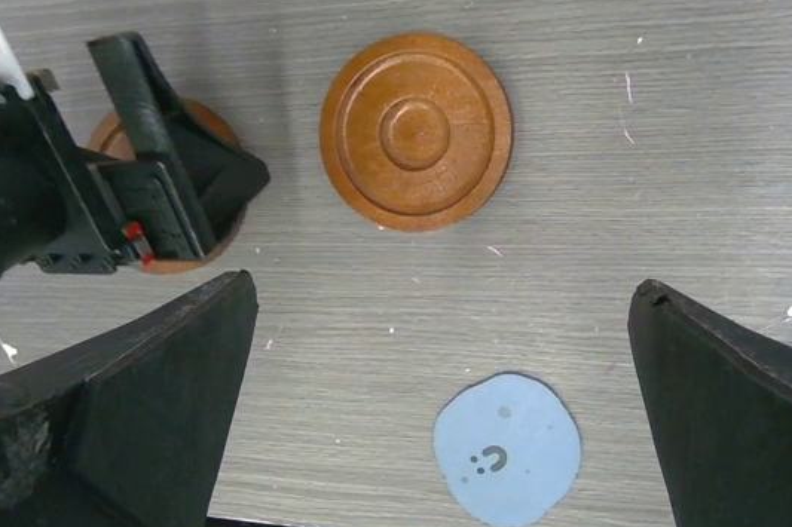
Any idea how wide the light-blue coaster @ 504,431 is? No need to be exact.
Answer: 8 cm
